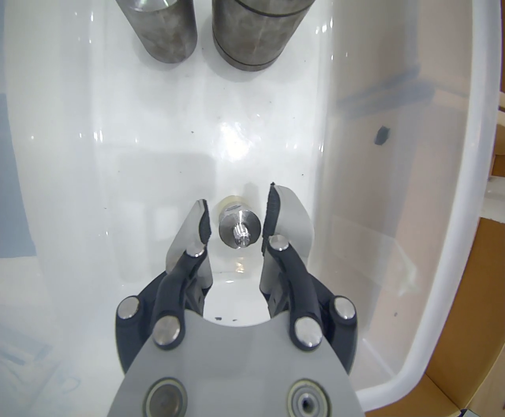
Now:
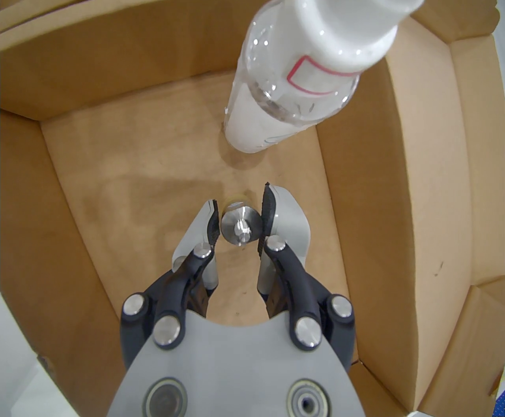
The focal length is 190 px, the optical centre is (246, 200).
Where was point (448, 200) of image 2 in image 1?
out of view
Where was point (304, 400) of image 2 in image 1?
on the gripper
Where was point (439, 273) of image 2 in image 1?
out of view
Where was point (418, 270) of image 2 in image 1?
out of view
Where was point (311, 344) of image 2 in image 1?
on the gripper
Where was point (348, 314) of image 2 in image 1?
on the gripper
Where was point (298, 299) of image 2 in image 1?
on the gripper
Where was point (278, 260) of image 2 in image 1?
on the gripper
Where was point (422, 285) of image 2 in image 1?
out of view
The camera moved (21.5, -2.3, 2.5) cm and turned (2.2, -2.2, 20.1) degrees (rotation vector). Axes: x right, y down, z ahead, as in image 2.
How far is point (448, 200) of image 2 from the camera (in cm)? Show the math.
Same point in image 1: out of view, so can't triangulate
Depth by eye: about 14.2 cm
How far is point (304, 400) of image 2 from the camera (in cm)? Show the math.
Same point in image 1: it moves with the camera, so can't triangulate
Depth by eye: about 4.4 cm
